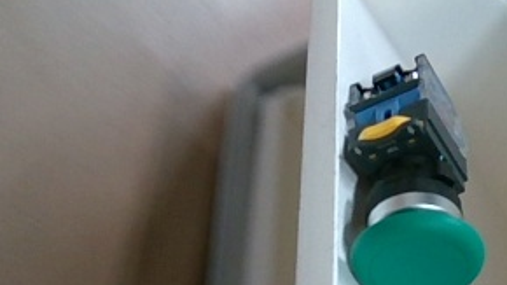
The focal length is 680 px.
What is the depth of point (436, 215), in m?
0.187
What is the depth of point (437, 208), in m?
0.189
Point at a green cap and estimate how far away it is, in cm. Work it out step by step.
Position in the image: (422, 254)
Endpoints: (350, 255), (483, 255)
Size in the image = 483 − 350 = 133 px
Real size ≈ 3.8 cm
Distance = focal length × real size ÷ size in the image = 680 × 3.8 ÷ 133 = 19.4 cm
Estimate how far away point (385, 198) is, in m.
0.195
